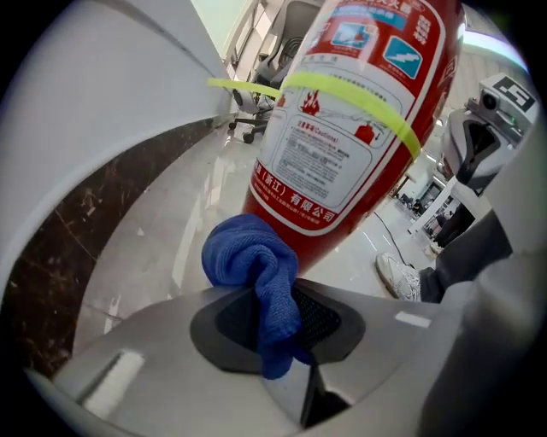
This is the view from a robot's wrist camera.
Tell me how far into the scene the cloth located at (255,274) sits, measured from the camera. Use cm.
~9.4 cm
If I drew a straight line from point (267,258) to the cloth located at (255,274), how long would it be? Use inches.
~0.6 in
